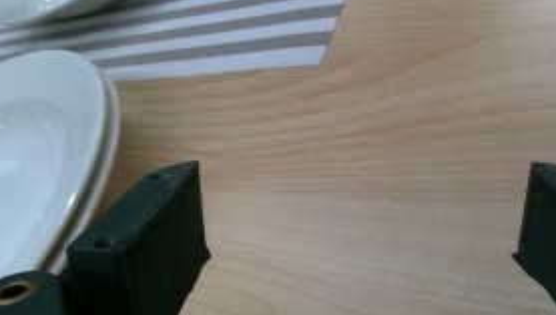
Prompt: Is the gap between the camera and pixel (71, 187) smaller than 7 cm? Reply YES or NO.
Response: NO

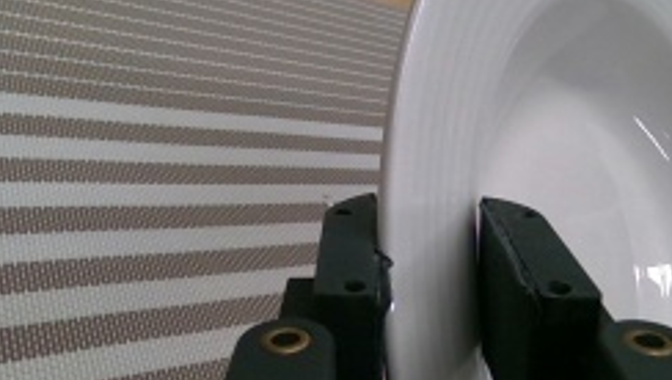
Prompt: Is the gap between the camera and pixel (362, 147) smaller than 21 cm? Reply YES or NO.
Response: NO

